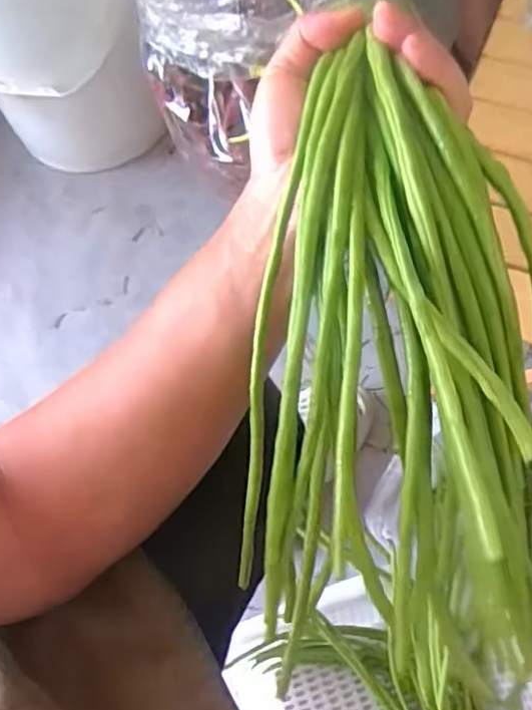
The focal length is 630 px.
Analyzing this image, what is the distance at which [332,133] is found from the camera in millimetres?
271

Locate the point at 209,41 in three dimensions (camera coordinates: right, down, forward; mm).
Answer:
(-55, -332, 743)

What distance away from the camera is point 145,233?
1.125 metres

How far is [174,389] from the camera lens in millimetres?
316

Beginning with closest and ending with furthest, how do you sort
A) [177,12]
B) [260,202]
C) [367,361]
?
[260,202] → [177,12] → [367,361]

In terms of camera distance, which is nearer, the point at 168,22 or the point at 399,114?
the point at 399,114

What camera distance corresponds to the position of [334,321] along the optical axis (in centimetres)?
24.7

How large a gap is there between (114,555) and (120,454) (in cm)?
6.2

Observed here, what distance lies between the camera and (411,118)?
10.17 inches

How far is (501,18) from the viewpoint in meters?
0.678

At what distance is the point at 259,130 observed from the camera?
318 mm

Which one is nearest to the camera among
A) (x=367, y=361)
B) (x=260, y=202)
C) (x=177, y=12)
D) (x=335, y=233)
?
(x=335, y=233)

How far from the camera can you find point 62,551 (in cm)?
32.5

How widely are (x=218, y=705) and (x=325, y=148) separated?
0.345 metres

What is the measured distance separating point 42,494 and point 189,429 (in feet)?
0.263

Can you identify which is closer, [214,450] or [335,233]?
[335,233]

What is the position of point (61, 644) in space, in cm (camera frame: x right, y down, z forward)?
(-11.6, 16.8, 35.6)

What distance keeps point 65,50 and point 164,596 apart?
811 mm

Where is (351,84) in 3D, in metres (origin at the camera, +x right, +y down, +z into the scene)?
(0.038, -0.112, 0.283)

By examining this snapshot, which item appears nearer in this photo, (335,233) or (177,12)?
(335,233)

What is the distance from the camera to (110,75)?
967 mm

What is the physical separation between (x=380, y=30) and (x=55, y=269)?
3.024ft

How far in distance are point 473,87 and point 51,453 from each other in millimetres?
544
